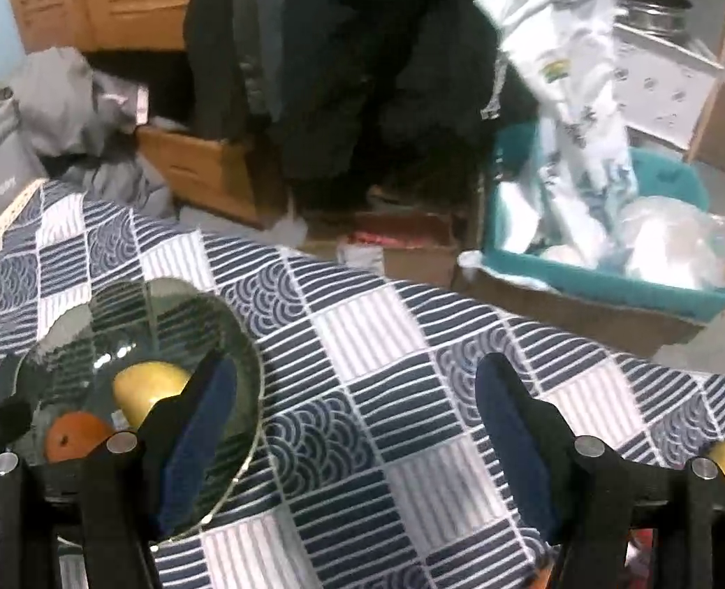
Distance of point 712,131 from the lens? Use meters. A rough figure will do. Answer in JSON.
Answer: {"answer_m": 1.11}
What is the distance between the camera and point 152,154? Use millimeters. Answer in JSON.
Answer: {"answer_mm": 876}
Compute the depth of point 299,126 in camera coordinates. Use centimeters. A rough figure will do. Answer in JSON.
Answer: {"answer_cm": 51}
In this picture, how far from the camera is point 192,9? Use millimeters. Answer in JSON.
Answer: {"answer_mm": 487}
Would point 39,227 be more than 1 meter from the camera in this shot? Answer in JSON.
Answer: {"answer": false}
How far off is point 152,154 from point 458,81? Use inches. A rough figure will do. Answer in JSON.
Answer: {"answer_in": 28}
